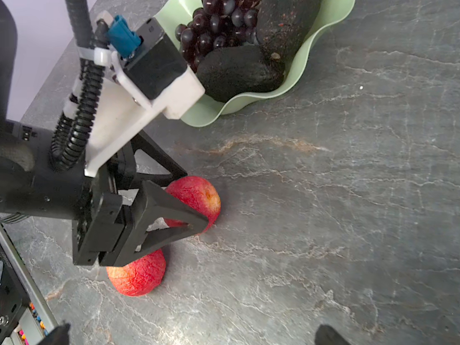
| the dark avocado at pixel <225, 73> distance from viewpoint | 27.9 cm |
